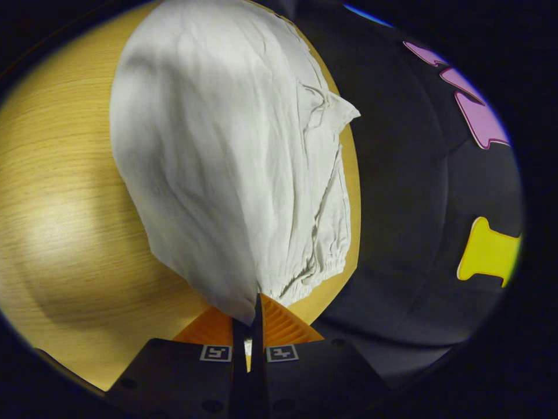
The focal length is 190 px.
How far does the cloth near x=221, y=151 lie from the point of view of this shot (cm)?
12.3 centimeters.
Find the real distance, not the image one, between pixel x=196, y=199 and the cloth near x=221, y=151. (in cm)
4.4 centimeters.
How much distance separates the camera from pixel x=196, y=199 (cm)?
10.9 centimeters.
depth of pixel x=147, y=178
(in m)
0.090 meters.
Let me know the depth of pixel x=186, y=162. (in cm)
10.4 centimeters.
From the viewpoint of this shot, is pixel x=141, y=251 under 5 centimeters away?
Nope.
